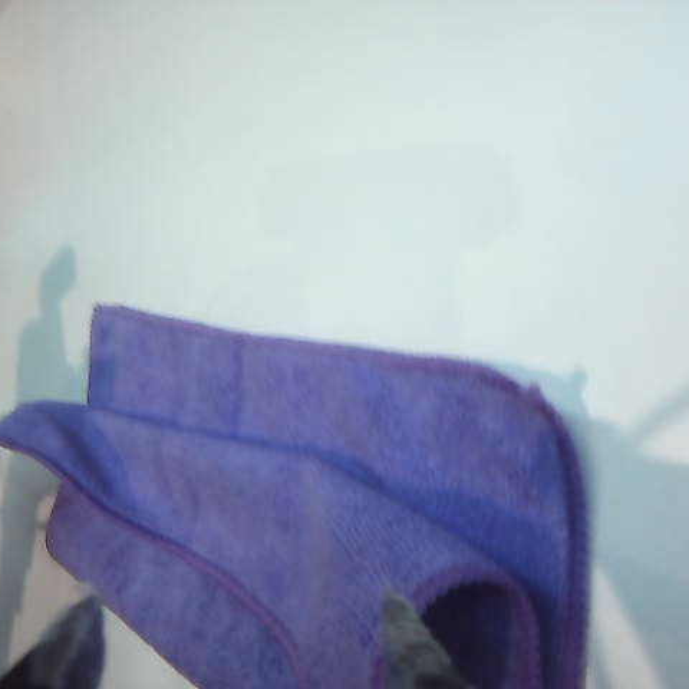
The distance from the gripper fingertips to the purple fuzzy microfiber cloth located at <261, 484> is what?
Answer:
14.4 cm.
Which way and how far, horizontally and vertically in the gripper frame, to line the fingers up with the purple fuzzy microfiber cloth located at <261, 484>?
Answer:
Left: 1.0 cm and down: 8.7 cm.
